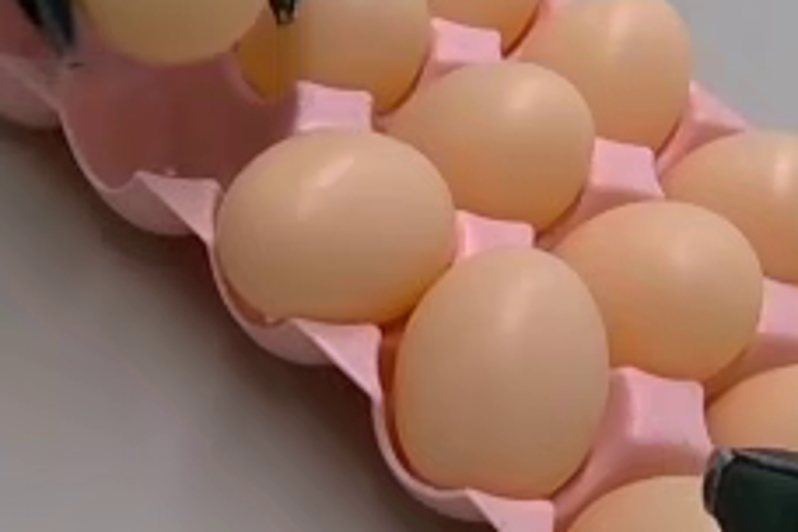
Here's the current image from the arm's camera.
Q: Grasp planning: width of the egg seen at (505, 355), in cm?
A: Roughly 3.8 cm
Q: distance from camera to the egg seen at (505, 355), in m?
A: Roughly 0.243 m
